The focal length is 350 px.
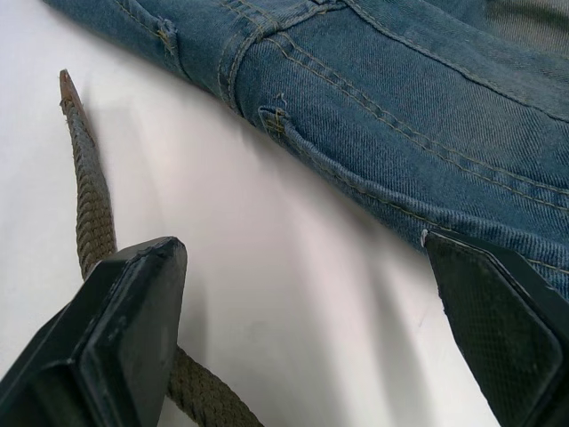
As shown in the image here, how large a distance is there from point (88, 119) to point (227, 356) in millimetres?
140

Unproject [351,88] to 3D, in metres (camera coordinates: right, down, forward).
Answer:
(0.028, -0.052, 0.147)

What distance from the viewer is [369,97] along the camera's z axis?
0.484 ft

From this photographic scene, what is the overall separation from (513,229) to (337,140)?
6.8 centimetres

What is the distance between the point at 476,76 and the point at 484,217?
0.075 meters

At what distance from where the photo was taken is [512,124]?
0.149 metres

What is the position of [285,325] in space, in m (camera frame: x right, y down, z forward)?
(0.000, 0.044, 0.133)

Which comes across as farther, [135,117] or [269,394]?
[135,117]

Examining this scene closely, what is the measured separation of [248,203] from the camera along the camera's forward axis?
156 millimetres

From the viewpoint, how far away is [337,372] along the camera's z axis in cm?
12.7

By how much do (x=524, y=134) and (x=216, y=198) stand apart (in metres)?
0.136

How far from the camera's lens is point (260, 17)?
0.489ft

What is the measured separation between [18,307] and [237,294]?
8.6cm

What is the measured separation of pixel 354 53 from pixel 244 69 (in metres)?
0.051

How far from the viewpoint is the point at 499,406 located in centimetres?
6.9

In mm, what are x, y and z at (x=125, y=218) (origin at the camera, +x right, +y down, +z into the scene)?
(-70, 4, 152)

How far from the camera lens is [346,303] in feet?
0.449

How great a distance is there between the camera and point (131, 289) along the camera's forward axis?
66mm

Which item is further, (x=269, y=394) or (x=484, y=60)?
(x=484, y=60)

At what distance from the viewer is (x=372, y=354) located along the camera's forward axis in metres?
0.129

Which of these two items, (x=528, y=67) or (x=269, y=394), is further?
(x=528, y=67)
